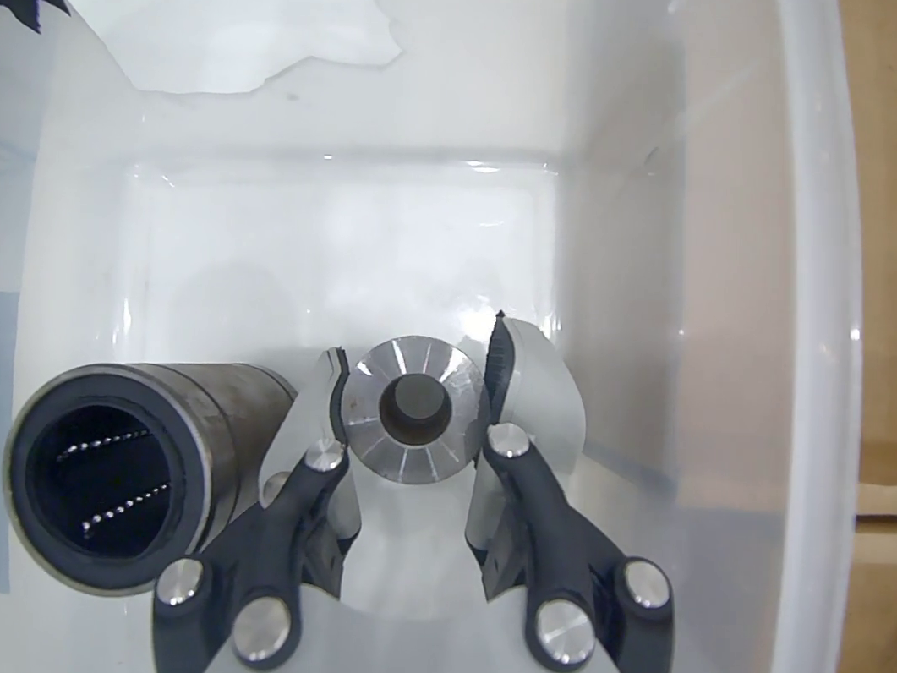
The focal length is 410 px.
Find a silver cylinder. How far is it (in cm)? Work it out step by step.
Position in the image: (413, 411)
Endpoints: (415, 336), (415, 484)
Size in pixels = 484 - 336 = 148 px
Actual size ≈ 3.8 cm
Depth = focal length × actual size / size in pixels = 410 × 3.8 / 148 = 10.5 cm
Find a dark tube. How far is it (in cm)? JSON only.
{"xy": [114, 472], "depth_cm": 10.9}
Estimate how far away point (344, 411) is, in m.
0.106
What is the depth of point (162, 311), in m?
0.157
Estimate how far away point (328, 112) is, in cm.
13.3
